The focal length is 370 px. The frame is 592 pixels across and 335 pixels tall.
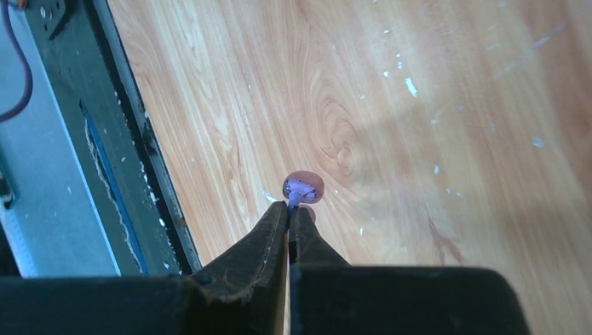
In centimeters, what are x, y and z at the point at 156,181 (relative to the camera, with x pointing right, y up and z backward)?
(-12.2, -1.2, -32.3)

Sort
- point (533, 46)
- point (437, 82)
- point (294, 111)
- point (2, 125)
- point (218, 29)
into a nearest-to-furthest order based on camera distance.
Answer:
point (533, 46) < point (437, 82) < point (294, 111) < point (218, 29) < point (2, 125)

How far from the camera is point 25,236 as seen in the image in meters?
0.611

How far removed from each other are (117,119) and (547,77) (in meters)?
0.323

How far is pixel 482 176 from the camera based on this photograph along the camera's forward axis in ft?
0.492

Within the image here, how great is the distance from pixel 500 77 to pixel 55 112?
0.440m

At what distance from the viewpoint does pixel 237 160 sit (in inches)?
9.60

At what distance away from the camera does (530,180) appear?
0.139 m

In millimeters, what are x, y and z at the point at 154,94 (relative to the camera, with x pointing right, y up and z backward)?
(-110, 57, -286)

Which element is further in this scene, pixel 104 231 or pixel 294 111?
pixel 104 231

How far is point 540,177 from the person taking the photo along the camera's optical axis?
0.137 meters

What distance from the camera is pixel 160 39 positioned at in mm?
265

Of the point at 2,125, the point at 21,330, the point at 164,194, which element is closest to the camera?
the point at 21,330

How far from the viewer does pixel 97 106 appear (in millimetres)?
348

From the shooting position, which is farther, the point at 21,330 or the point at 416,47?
the point at 416,47

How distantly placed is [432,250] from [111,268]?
1.228ft

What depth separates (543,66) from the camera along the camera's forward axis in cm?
12.8

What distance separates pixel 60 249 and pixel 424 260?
0.521 meters

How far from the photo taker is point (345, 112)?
0.184 m

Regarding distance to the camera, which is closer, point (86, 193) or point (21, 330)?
point (21, 330)

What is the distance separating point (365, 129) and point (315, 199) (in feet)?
0.150

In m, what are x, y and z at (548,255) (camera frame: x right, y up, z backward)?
(0.100, -0.035, -0.141)
